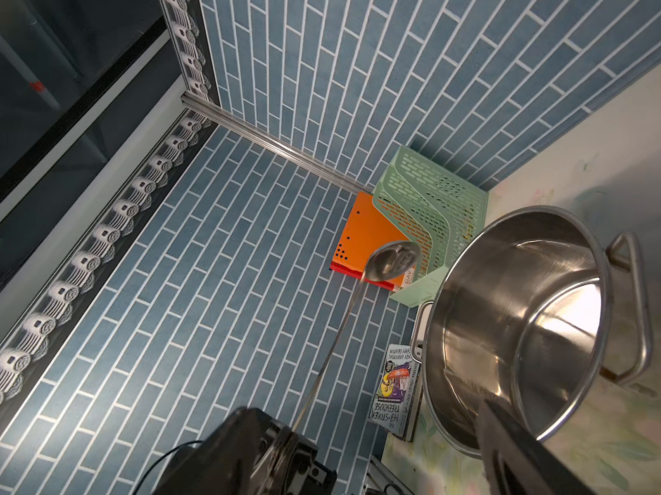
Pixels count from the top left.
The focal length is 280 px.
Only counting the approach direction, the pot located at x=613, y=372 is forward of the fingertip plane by 8.5 cm.
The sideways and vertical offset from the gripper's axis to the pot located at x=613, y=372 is 18.3 cm to the right and 7.3 cm down.
